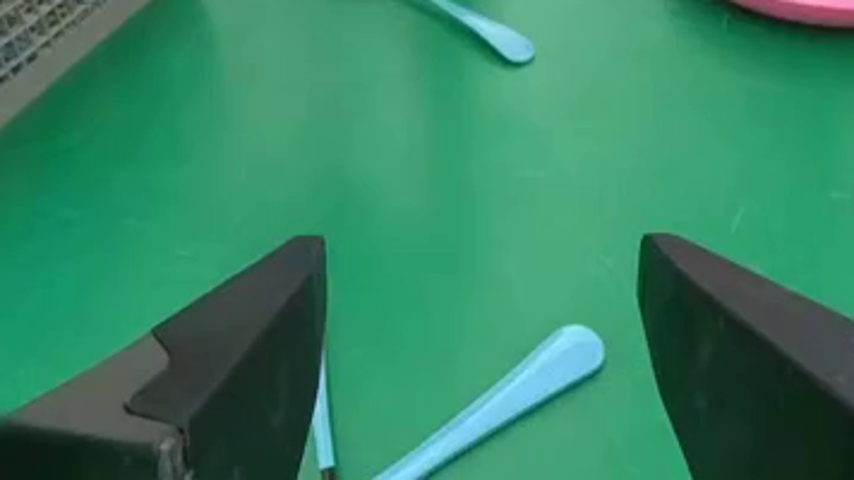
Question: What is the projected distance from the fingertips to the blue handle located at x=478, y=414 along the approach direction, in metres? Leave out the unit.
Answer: 0.13

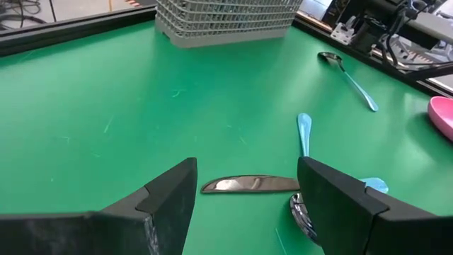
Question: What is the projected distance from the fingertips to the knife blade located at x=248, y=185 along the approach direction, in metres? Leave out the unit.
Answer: 0.10

